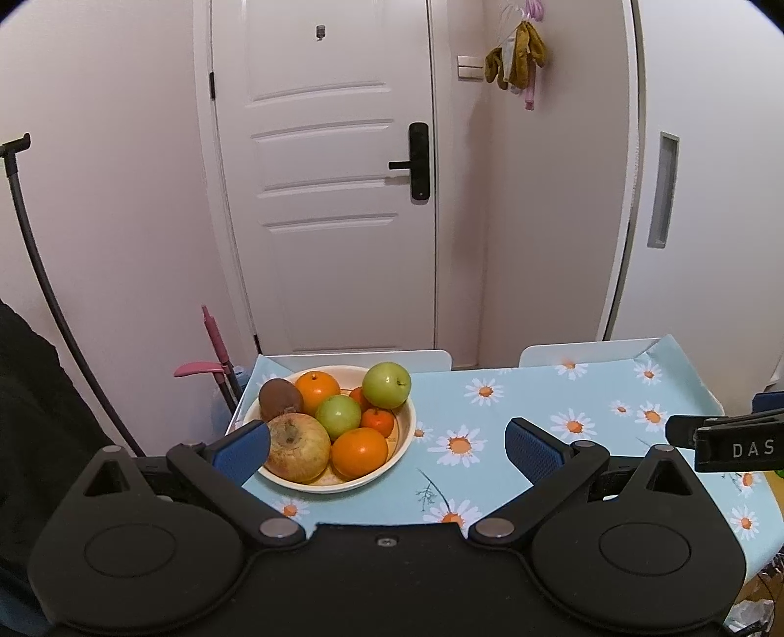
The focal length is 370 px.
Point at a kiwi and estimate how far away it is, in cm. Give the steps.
Location: (279, 398)
Edges: (258, 403), (300, 392)
Span in the image = sqrt((300 - 258)^2 + (403 - 392)^2) = 43 px
True span ≈ 4.9 cm
Distance from the camera = focal length * true span / span in the image = 370 * 4.9 / 43 = 42.2 cm
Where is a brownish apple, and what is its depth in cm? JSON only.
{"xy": [298, 447], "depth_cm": 33.3}
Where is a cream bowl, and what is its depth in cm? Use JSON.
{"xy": [400, 443], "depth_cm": 39.8}
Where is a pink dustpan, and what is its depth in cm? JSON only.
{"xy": [200, 369], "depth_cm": 61.9}
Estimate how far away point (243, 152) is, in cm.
110.1
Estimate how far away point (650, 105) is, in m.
0.358
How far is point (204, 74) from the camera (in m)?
0.909
